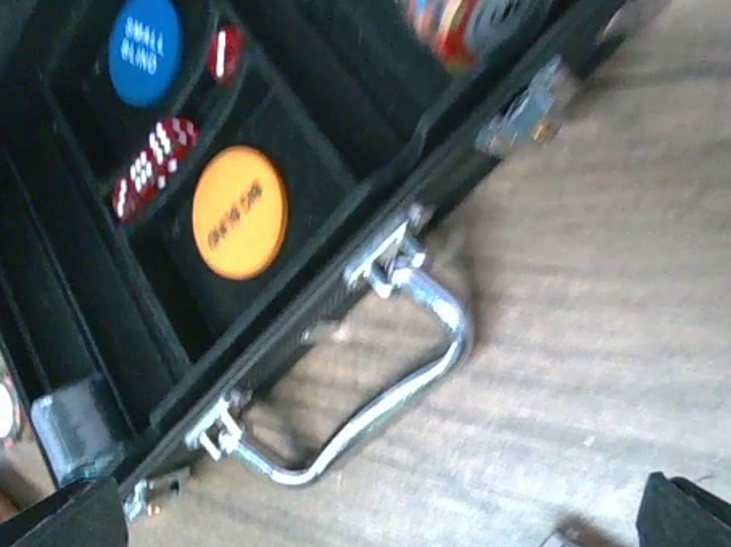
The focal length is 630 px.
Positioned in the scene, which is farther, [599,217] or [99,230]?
[99,230]

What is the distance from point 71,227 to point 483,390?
21.0 centimetres

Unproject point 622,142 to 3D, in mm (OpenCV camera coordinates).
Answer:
(71, -36, 172)

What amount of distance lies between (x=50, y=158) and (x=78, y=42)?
0.195ft

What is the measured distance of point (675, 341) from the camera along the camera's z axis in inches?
6.46

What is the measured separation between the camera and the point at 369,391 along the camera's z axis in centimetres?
21.9

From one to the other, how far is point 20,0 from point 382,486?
0.843 ft

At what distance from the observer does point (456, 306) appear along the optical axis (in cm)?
18.5

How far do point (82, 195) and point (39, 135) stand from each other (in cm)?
4.6

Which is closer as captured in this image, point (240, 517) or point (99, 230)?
point (240, 517)

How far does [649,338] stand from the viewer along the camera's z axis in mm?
168

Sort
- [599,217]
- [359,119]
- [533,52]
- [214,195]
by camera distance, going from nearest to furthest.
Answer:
1. [533,52]
2. [599,217]
3. [359,119]
4. [214,195]

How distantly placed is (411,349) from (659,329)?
7.8 centimetres

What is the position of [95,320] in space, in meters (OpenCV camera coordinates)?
(-0.118, 0.021, 0.274)

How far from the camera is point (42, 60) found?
0.292 m

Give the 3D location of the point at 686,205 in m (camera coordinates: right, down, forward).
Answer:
(0.084, -0.018, 0.163)

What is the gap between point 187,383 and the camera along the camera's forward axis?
0.214 metres

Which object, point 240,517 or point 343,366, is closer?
point 343,366

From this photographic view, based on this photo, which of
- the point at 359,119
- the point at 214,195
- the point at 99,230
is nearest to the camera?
the point at 359,119

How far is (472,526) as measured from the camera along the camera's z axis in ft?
0.645

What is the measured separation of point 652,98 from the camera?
168mm

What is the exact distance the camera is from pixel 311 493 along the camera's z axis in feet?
0.768

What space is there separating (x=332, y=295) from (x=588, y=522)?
0.329 ft
